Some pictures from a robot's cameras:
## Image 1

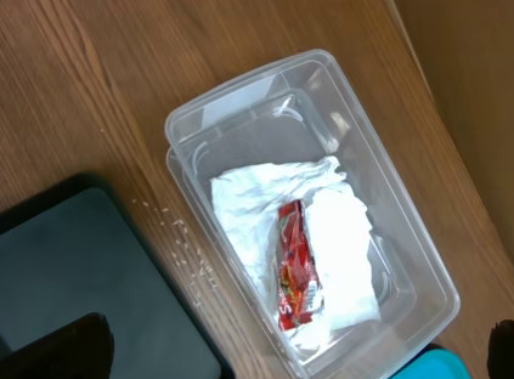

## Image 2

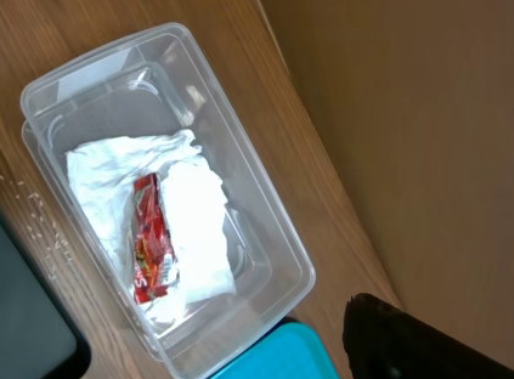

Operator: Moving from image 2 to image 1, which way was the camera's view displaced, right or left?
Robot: left
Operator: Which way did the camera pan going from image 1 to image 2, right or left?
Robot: right
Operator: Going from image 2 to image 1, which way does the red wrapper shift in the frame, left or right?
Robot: right
